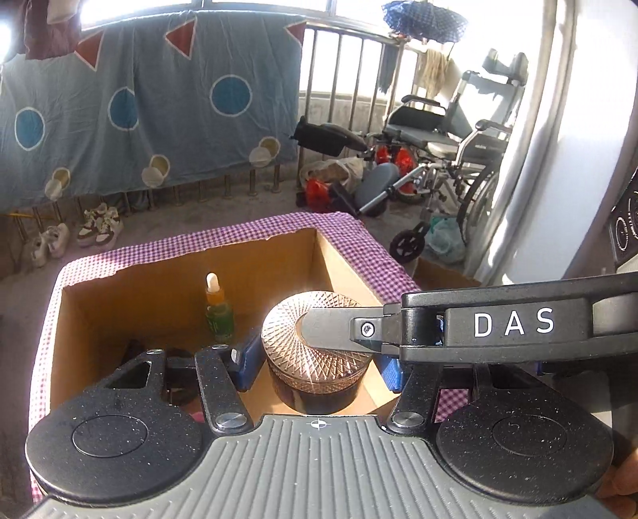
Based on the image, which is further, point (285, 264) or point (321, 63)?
point (321, 63)

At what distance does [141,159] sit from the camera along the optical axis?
1149mm

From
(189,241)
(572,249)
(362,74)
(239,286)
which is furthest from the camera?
(362,74)

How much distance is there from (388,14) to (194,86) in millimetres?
940

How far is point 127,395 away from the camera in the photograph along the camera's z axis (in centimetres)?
6.2

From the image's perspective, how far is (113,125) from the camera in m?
0.987

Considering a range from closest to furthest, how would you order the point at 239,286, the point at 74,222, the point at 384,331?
1. the point at 384,331
2. the point at 239,286
3. the point at 74,222

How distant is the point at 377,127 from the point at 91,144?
1559 mm

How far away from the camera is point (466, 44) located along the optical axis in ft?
4.130

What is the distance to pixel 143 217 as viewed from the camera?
129.6 centimetres

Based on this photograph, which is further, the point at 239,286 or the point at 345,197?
the point at 345,197

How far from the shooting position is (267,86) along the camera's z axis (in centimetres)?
121.8

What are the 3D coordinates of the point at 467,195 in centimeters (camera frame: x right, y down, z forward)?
(60.0, -27.3, 110.3)

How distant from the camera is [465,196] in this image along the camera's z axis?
43.68 inches

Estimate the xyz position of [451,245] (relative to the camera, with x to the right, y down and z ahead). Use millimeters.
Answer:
(554, -72, 1192)

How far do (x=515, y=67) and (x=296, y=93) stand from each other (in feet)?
3.688

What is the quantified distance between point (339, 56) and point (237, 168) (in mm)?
799

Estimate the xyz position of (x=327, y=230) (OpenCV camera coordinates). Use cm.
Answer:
(1.2, -5.7, 52.4)

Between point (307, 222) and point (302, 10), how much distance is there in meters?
1.398

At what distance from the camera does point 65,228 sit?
1074 mm

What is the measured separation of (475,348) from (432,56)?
6.466ft

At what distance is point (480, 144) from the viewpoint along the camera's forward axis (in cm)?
100.3

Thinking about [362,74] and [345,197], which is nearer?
[345,197]
